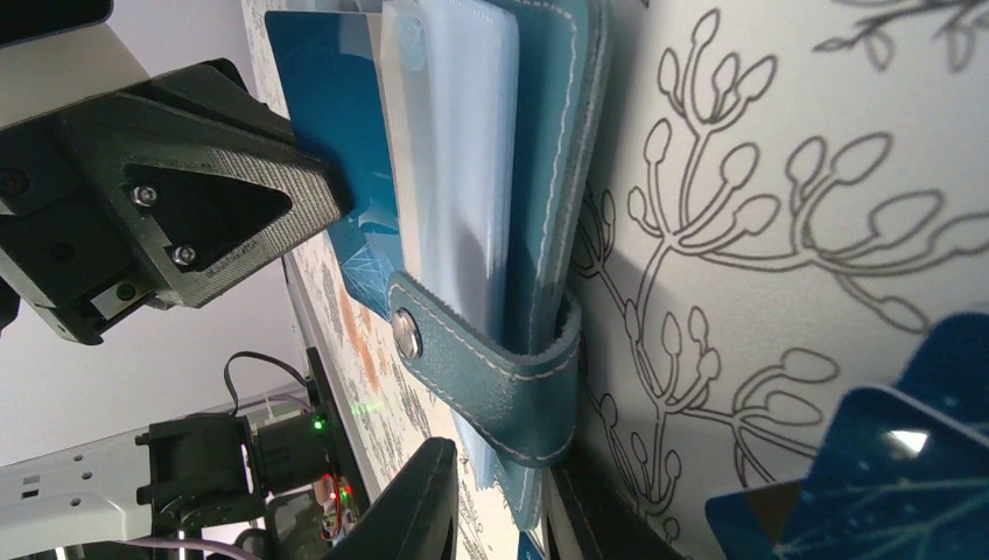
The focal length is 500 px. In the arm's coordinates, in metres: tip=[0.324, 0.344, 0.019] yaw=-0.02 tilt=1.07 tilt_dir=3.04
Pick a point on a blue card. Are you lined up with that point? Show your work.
Blue card: pixel (321, 41)
Spot straight below the gripper: (509, 461)
Offset right in the picture ≈ -0.062 m
Offset up in the picture ≈ 0.078 m
Picture right, in the arm's axes = (cos(yaw), sin(yaw)) = (cos(-0.02), sin(-0.02)) = (1.000, -0.020)
Picture up, in the arm's axes = (-sin(yaw), cos(yaw)) = (0.020, 1.000)
Move = offset right · picture right + offset up · picture up = -0.062 · (1.000, -0.020) + 0.078 · (0.020, 1.000) = (-0.060, 0.079) m
Target = tip + move = (0.324, 0.344) + (-0.060, 0.079) = (0.264, 0.423) m
Distance to move = √((-0.060)² + 0.079²) = 0.099 m
Lined up (within 0.02 m)? 0.099 ≥ 0.02, so no
